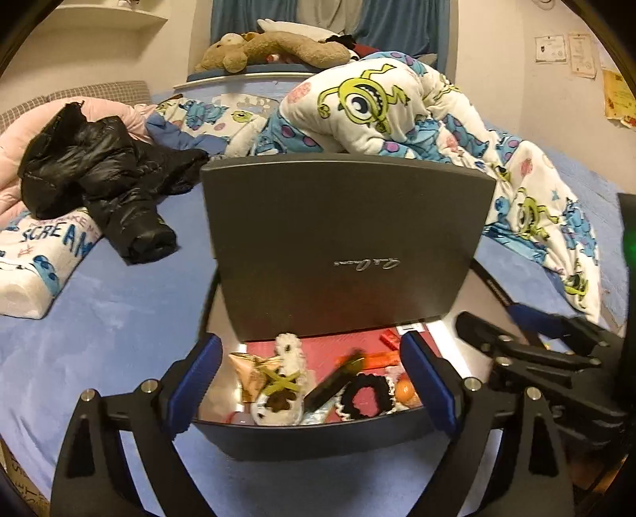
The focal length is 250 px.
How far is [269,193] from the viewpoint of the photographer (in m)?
0.19

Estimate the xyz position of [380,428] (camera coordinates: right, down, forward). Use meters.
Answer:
(0.046, 0.109, 0.132)

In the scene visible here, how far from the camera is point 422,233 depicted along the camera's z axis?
0.765 feet

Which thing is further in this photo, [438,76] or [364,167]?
[438,76]

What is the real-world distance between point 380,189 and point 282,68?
3.900ft

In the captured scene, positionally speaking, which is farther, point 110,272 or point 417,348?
point 110,272

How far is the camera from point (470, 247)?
255mm

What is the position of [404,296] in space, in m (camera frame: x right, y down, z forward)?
(0.115, 0.037, 0.284)

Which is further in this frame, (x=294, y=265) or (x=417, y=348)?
(x=294, y=265)

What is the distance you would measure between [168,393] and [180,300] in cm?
31.6

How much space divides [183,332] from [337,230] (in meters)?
0.24

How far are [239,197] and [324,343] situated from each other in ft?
0.67

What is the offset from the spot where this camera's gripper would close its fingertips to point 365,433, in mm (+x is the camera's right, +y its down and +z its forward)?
(38, 80, 5)

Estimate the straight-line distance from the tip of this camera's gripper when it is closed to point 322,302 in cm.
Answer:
13.9

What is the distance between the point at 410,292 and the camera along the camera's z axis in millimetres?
282

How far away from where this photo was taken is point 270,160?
183 millimetres

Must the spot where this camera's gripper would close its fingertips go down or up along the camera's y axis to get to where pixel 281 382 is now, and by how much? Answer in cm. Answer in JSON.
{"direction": "down", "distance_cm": 7.2}

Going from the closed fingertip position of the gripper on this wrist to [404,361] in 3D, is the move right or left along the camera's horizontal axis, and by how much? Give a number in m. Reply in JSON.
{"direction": "right", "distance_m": 0.045}

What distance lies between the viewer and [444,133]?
0.59 m

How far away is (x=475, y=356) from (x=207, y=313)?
1.061 ft

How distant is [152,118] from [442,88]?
48.85 inches

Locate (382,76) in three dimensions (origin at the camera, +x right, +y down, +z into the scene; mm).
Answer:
(177, -468, 448)

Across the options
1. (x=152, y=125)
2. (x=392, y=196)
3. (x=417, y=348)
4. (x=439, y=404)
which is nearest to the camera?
(x=439, y=404)

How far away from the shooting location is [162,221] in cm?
42.6

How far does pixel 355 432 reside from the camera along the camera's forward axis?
13.0 cm

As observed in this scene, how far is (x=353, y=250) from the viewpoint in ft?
0.77

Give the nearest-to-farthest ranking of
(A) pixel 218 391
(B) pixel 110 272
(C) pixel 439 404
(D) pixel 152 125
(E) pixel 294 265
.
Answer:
(C) pixel 439 404
(A) pixel 218 391
(E) pixel 294 265
(B) pixel 110 272
(D) pixel 152 125
